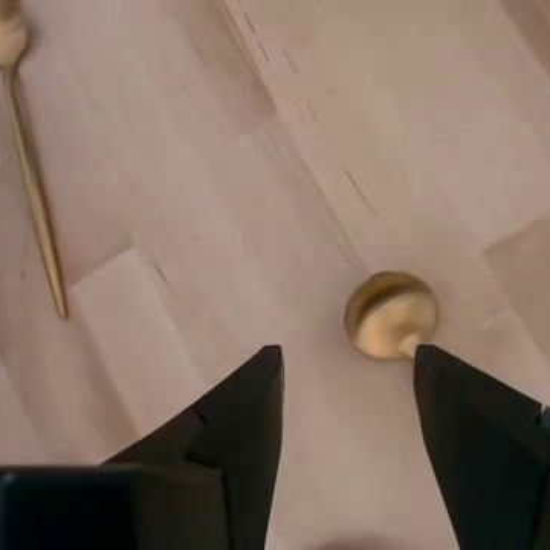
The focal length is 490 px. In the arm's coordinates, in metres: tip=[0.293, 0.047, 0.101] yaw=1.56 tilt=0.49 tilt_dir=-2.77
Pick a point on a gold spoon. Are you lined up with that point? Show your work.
Gold spoon: at (393, 306)
Where the gripper would land: (382, 344)
Error right in the picture ≈ 0.005 m
Error up in the picture ≈ 0.015 m
Picture right, in the arm's axes = (cos(yaw), sin(yaw)) = (cos(1.56), sin(1.56)) = (0.011, 1.000)
Picture up, in the arm's axes = (-sin(yaw), cos(yaw)) = (-1.000, 0.011)
Move = error right * picture right + error up * picture up = 0.005 * (0.011, 1.000) + 0.015 * (-1.000, 0.011) = (-0.015, 0.005) m
Goal = tip + move = (0.293, 0.047) + (-0.015, 0.005) = (0.278, 0.052) m
Length of the move = sqrt((-0.015)^2 + 0.005^2) = 0.016 m
Lined up (within 0.02 m)? 0.016 < 0.02, so yes
